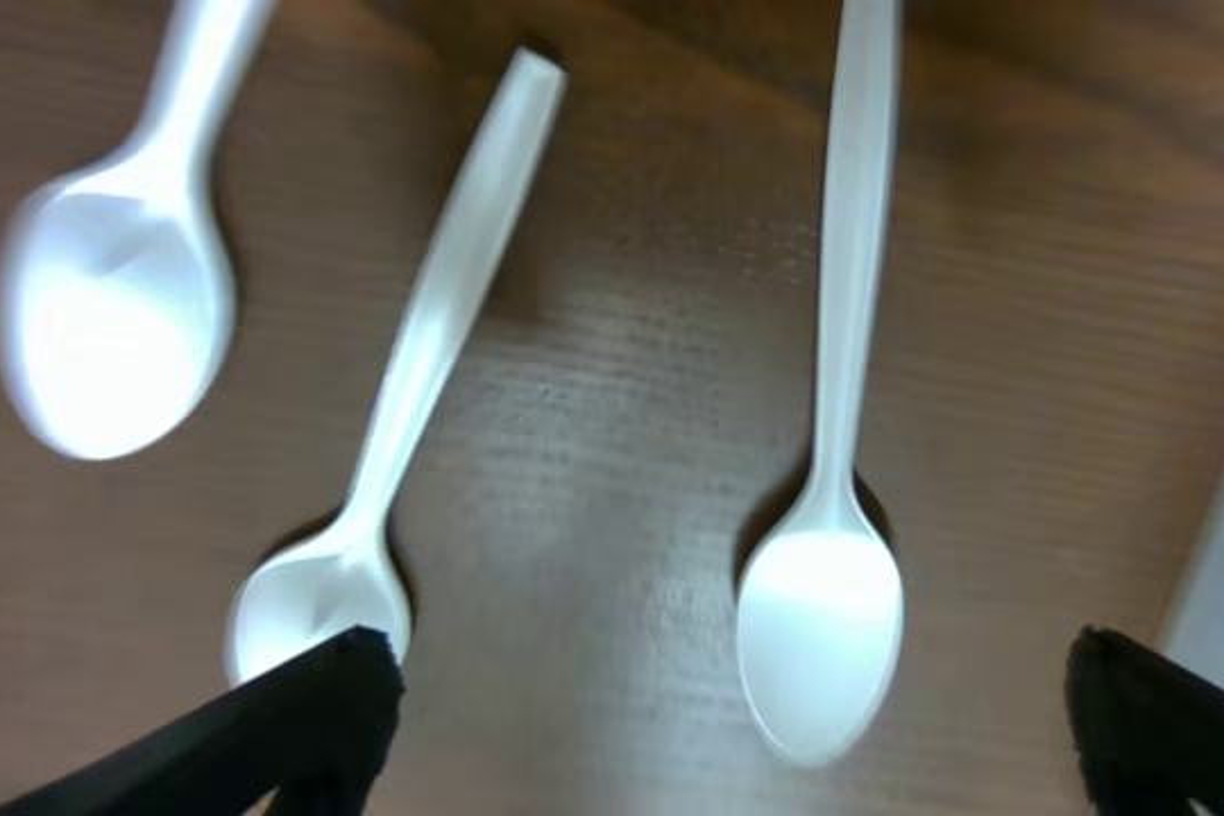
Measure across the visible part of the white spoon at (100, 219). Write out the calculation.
Physical size ≈ 3.4 cm
Edge pixels: (18, 209), (218, 234)
Size in pixels = √((218 − 18)² + (234 − 209)²) = 202 px
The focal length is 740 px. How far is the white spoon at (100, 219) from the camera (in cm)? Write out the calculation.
Depth = focal length × physical size ÷ size in pixels = 740 × 3.4 ÷ 202 = 12.5 cm
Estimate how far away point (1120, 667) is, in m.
0.084
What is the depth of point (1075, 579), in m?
0.179
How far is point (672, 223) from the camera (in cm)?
14.1
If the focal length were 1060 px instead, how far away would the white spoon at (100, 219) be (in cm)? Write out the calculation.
Depth = focal length × physical size ÷ size in pixels = 1060 × 3.4 ÷ 202 = 17.8 cm
